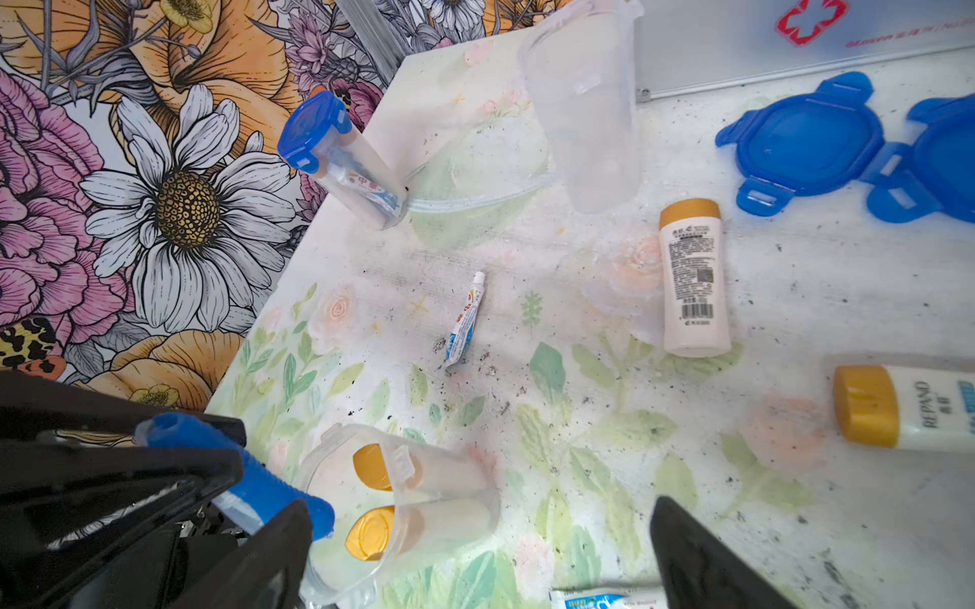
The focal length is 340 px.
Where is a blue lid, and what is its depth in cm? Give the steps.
Position in the image: (320, 115)
Edges: (288, 163), (339, 99)
Size in pixels = √((339 - 288)² + (163 - 99)²) = 82 px
Physical size ≈ 8.3 cm
Depth = focal length · physical size / size in pixels = 340 · 8.3 / 82 = 34.4 cm
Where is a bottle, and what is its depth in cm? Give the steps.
Position in the image: (695, 307)
Edges: (685, 200), (698, 357)
Size in pixels = √((698 - 685)² + (357 - 200)²) = 158 px
Physical size ≈ 12.0 cm
Depth = focal length · physical size / size in pixels = 340 · 12.0 / 158 = 25.8 cm
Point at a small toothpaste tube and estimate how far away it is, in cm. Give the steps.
Position in the image: (462, 333)
Edges: (448, 365), (484, 278)
Size in pixels = √((484 - 448)² + (365 - 278)²) = 94 px
Physical size ≈ 9.4 cm
Depth = focal length · physical size / size in pixels = 340 · 9.4 / 94 = 34.0 cm
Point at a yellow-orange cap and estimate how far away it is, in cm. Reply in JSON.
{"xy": [865, 396], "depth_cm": 19.1}
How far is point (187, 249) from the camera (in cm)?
52.1
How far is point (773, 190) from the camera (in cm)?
26.1
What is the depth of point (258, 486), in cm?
15.3
